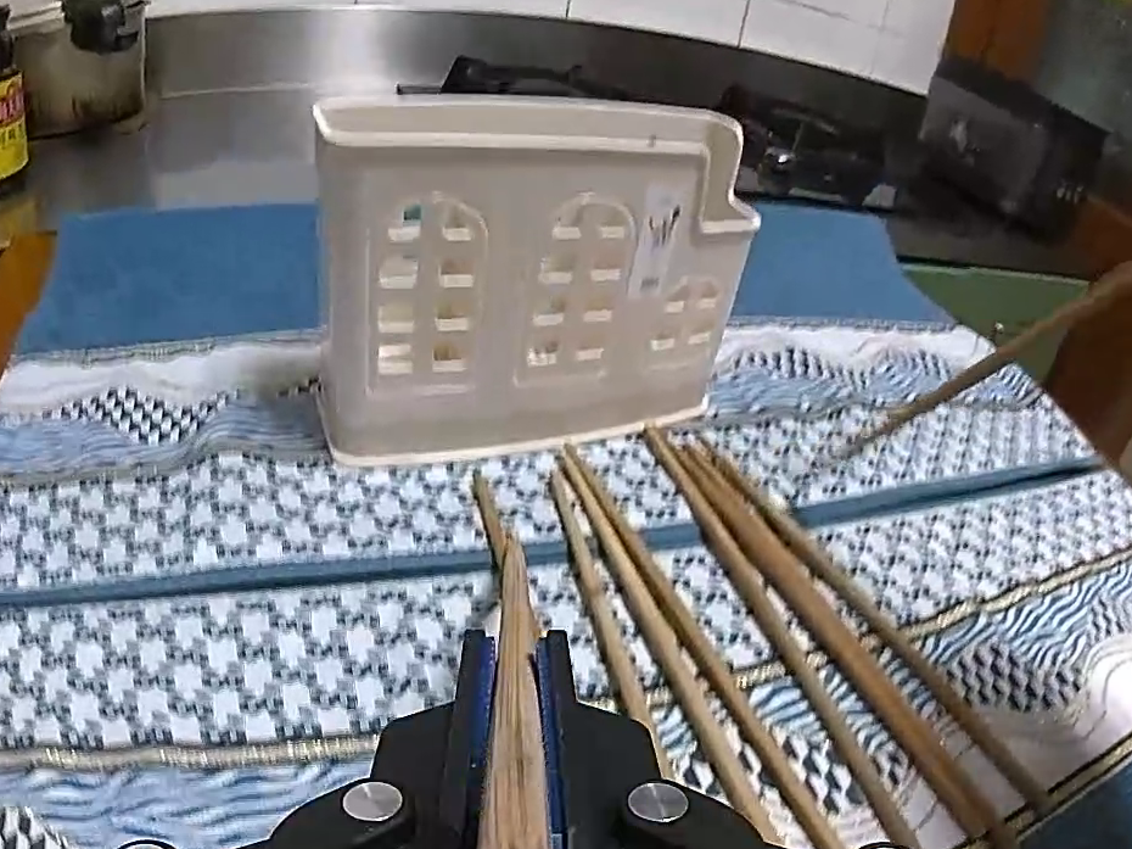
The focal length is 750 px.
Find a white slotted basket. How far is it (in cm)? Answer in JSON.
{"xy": [533, 267], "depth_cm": 28.0}
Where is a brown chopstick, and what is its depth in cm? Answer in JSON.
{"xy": [817, 558], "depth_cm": 30.7}
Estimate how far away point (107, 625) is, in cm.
24.1
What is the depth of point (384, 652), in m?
0.251
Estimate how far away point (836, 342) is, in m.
0.470
